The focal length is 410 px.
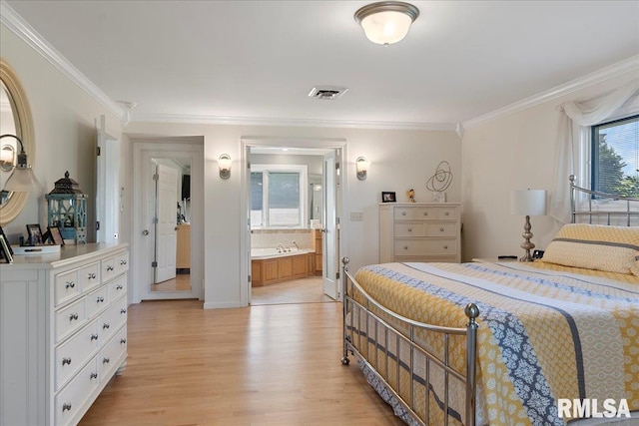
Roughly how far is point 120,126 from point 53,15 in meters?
2.61

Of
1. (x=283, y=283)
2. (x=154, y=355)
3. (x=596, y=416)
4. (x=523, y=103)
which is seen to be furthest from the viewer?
(x=283, y=283)

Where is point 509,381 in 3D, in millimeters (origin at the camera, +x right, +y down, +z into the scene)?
(705, 625, 1534)

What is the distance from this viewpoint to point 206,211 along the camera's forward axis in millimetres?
5223

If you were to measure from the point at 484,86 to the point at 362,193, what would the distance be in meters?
2.11

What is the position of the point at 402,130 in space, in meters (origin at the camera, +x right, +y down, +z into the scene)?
(1.14, -1.13, 5.67)

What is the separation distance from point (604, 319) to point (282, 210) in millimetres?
7050

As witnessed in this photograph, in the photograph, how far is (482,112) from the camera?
5047 millimetres

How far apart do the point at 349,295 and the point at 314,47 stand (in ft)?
6.20

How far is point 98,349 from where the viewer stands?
8.27ft

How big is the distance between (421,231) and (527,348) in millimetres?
3618

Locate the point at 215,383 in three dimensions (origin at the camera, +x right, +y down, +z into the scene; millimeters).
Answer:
(-735, 1203, 2918)

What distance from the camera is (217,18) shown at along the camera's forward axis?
101 inches

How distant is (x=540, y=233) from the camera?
14.1ft

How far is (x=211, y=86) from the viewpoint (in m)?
3.94

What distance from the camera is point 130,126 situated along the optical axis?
16.8 ft

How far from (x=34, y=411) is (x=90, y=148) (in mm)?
2730

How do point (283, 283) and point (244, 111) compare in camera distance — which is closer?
point (244, 111)

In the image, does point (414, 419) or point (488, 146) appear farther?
point (488, 146)

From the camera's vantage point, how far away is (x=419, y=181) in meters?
5.73

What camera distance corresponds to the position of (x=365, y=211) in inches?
220

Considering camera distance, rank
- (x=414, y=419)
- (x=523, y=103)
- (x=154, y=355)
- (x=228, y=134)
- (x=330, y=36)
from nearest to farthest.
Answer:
1. (x=414, y=419)
2. (x=330, y=36)
3. (x=154, y=355)
4. (x=523, y=103)
5. (x=228, y=134)

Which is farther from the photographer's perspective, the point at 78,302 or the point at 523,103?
the point at 523,103
